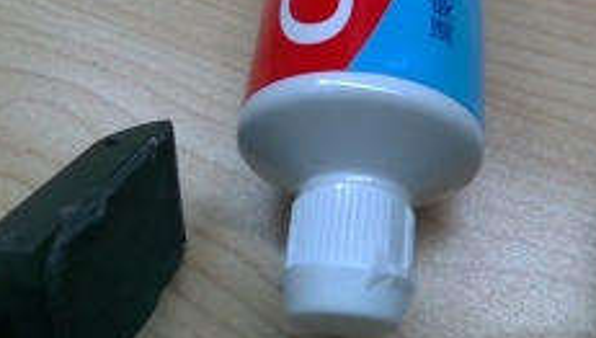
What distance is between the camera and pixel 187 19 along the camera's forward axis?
0.413ft

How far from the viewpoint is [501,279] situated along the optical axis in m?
0.096

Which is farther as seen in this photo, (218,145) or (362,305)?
(218,145)

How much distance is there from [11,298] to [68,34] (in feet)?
0.268

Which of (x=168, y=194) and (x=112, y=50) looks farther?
(x=112, y=50)

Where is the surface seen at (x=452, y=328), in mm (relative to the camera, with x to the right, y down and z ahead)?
(26, 27, 95)

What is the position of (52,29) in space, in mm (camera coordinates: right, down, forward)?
(-54, -31, 129)

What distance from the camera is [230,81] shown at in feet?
0.389

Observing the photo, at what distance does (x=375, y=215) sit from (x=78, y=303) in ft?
0.118

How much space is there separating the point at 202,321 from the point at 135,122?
0.042 metres

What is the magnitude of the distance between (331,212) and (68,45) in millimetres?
81

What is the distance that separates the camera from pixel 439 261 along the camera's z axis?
99 mm

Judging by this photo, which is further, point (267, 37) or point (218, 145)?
point (218, 145)

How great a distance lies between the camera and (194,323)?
101 mm

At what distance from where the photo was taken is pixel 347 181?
0.252 feet

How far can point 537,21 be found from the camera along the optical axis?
11.5cm

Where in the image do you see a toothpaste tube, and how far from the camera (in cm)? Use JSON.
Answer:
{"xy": [372, 39], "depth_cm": 7.5}

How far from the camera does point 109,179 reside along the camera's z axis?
0.072 meters
